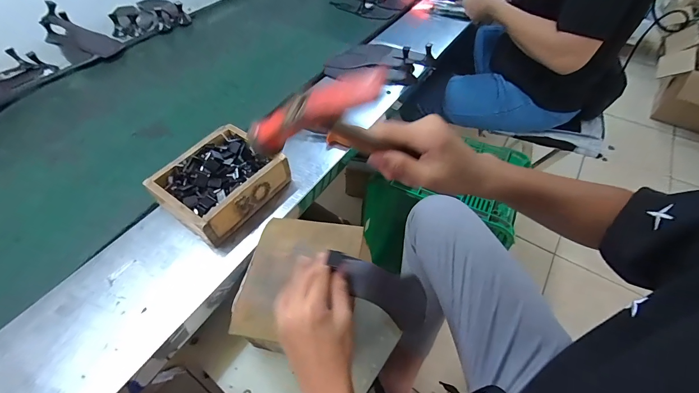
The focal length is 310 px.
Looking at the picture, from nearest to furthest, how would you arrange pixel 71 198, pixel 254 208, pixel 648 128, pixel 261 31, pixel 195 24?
pixel 254 208, pixel 71 198, pixel 261 31, pixel 195 24, pixel 648 128

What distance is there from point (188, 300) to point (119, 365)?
4.03 inches

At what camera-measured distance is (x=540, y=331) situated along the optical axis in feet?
1.678

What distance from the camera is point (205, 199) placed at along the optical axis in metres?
0.504

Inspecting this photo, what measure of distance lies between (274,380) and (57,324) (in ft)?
1.003

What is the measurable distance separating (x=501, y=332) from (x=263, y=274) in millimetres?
394

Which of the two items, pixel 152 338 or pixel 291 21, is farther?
pixel 291 21

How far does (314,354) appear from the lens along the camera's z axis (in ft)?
1.021

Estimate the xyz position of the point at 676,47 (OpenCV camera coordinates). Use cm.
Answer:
(193.8, -88.2, 186.4)

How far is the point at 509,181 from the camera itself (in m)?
0.339

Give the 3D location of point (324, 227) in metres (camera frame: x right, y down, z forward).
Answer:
(-0.039, 0.048, 0.488)

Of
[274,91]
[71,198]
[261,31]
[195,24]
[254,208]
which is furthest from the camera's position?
[195,24]

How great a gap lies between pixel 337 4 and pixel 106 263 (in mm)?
1029

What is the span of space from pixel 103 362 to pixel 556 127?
1.127m

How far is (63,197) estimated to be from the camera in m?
0.592

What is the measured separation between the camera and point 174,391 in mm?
1045

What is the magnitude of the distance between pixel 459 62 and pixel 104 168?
1.070 meters

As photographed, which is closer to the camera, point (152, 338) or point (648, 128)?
point (152, 338)

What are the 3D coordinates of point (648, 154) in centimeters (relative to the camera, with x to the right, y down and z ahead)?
(163.7, -22.9, 172.5)

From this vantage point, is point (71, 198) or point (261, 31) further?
point (261, 31)

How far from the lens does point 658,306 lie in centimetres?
26.7

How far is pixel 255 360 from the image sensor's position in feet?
1.650

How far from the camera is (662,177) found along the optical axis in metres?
1.679
